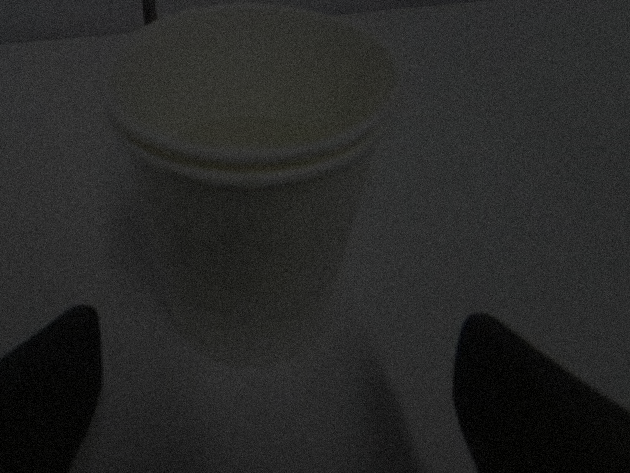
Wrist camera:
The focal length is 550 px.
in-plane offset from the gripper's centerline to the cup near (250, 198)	Left: 0.7 centimetres / up: 3.3 centimetres
